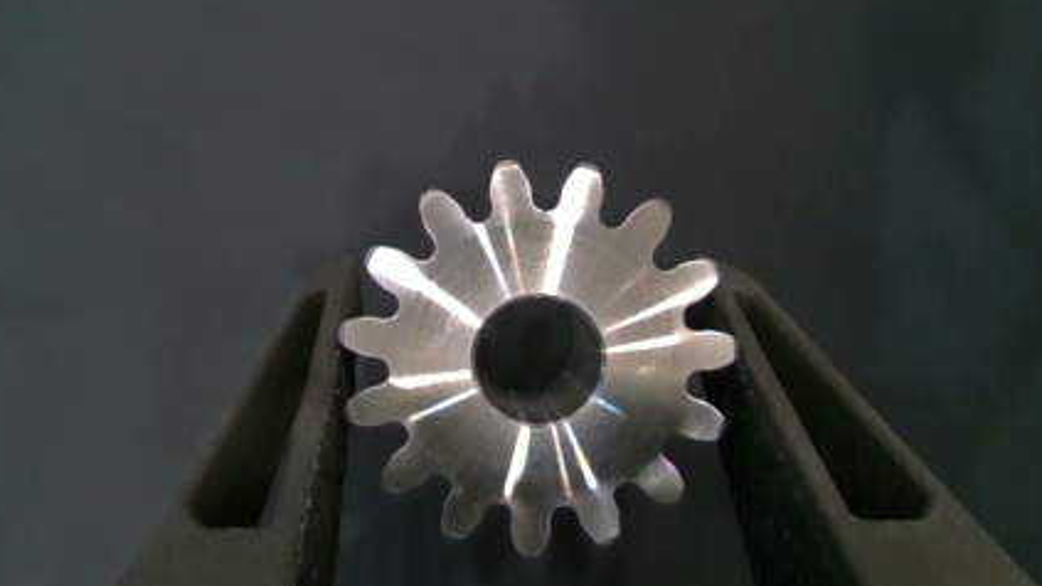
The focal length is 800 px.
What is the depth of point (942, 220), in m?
0.17
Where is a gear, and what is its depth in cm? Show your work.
Pixel: (523, 402)
Edge pixels: (504, 163), (563, 505)
Apparent size = sqrt((563 - 504)^2 + (505 - 163)^2) = 347 px
Real size ≈ 4.2 cm
Depth = focal length * real size / apparent size = 800 * 4.2 / 347 = 9.7 cm
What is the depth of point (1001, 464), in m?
0.17
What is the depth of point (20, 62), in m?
0.16
